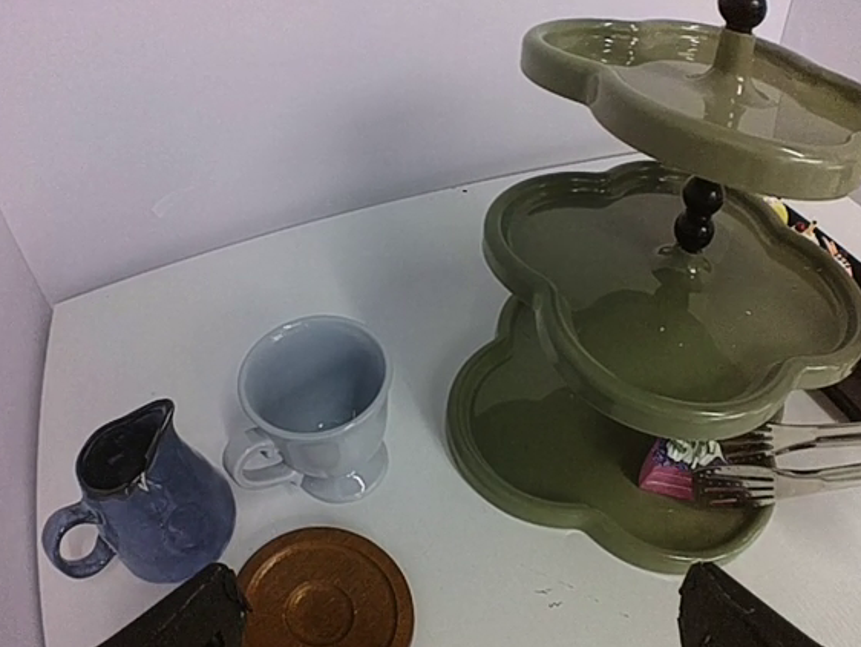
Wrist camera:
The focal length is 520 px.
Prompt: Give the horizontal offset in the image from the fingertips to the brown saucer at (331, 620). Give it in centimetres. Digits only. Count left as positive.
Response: 7.6

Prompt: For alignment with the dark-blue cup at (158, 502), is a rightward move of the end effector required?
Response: no

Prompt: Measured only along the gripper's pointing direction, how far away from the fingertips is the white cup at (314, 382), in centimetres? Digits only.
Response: 21.6

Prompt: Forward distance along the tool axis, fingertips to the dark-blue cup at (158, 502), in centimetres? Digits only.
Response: 11.9

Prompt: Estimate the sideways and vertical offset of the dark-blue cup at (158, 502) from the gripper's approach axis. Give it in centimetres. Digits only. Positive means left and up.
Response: 17.0, -10.2

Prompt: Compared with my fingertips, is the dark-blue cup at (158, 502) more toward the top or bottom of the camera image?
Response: top

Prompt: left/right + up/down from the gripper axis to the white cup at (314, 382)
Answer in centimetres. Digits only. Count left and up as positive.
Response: 9.6, -8.0

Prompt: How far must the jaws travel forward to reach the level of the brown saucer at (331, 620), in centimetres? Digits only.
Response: 10.3

